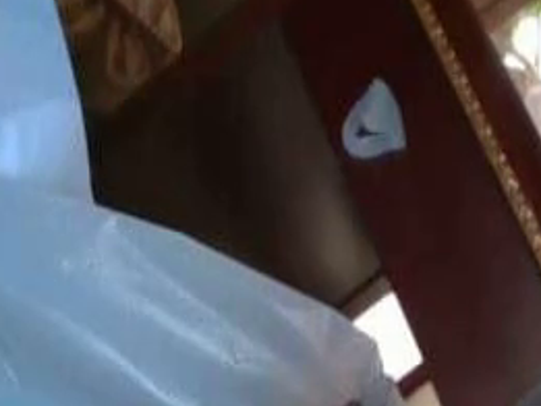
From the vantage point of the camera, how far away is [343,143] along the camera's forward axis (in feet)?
2.16

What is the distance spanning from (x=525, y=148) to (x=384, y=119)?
134mm

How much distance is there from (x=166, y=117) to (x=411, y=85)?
25.8 centimetres

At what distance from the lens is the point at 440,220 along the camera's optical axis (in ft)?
1.99

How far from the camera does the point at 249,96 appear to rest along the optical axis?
0.71m

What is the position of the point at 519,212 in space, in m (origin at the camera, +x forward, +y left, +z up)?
(0.574, -0.218, -0.006)

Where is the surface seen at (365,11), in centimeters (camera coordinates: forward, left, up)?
(66.8, -9.6, 14.4)

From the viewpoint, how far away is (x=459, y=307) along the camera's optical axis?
0.59 meters

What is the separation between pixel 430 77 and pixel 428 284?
14.7cm

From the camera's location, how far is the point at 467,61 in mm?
615

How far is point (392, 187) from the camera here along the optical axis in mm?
631

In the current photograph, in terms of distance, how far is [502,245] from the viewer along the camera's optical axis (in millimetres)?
577

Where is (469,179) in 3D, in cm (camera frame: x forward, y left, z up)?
(59.9, -18.1, 1.7)

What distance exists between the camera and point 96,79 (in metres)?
1.13

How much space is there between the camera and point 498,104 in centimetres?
59.7
